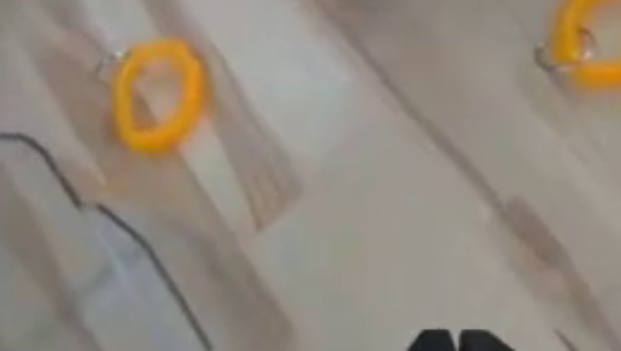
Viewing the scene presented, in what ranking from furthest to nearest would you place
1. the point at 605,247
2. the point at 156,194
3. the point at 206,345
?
the point at 156,194 → the point at 206,345 → the point at 605,247

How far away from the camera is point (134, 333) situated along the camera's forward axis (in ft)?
1.239

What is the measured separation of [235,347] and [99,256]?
0.092 m

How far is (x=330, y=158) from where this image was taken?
0.354 meters

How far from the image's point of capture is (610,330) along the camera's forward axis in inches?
11.12

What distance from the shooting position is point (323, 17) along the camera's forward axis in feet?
1.228

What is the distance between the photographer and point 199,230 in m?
0.376

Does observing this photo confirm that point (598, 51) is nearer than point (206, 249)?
Yes

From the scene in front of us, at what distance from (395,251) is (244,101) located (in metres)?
0.109

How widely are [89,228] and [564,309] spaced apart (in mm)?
239

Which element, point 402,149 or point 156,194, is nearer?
point 402,149

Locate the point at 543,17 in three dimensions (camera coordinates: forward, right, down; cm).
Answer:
(32.7, 9.9, -6.7)

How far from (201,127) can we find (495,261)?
6.33 inches

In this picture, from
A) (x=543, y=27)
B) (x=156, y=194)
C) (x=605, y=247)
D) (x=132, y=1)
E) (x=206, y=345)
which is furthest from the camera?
(x=132, y=1)

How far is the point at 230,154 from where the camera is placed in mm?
378

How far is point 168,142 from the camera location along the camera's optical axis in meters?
0.393

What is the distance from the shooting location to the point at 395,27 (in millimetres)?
356

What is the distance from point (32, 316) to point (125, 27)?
0.156 meters

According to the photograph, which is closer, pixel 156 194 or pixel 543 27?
pixel 543 27

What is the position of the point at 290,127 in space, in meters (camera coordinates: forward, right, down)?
(0.367, -0.008, -0.021)

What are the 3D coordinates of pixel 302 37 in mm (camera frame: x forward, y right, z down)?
(377, -3, -65)

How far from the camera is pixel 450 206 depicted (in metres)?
0.324

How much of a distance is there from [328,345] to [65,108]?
199 mm
